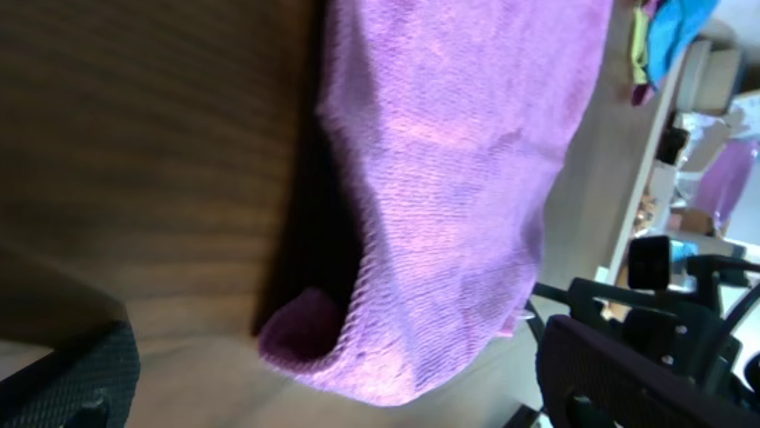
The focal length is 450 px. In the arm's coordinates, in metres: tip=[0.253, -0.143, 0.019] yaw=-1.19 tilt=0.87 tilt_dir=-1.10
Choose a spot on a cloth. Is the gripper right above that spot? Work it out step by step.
Cloth: pixel (469, 20)
Spot straight below the gripper: (225, 279)
Offset right in the picture ≈ 0.120 m
Offset up in the picture ≈ 0.060 m
Picture right, in the arm's axes = (cos(yaw), sin(yaw)) = (cos(-1.19), sin(-1.19)) = (0.372, -0.928)
Picture up, in the arm's axes = (-sin(yaw), cos(yaw)) = (0.928, 0.372)
Move = offset right * picture right + offset up * picture up = 0.120 * (0.372, -0.928) + 0.060 * (0.928, 0.372) = (0.100, -0.089) m
New position = tip + move = (0.253, -0.143) + (0.100, -0.089) = (0.353, -0.232) m
Distance to move = sqrt(0.100^2 + (-0.089)^2) = 0.134 m
Lined up (within 0.02 m)? 0.134 >= 0.02, so no
